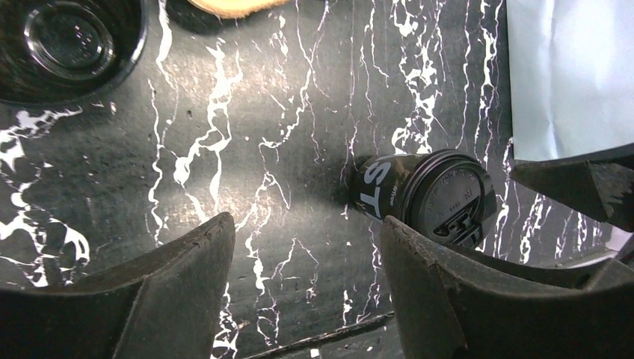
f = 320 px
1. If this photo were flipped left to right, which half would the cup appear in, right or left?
Left
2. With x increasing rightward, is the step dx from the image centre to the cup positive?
Yes
